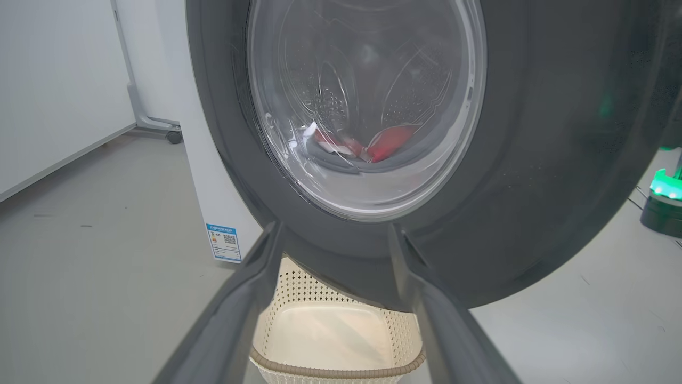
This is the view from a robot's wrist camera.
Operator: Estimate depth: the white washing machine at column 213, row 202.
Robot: 0.51 metres
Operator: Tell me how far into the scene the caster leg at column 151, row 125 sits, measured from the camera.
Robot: 1.06 metres
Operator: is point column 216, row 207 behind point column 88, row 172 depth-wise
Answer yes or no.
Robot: No
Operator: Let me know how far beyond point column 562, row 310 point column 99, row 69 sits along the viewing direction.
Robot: 0.18 metres
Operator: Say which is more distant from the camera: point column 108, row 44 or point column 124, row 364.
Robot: Point column 108, row 44
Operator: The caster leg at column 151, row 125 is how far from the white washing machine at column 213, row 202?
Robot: 0.84 metres
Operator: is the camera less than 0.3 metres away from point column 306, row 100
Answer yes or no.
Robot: No
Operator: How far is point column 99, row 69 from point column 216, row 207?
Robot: 0.78 metres
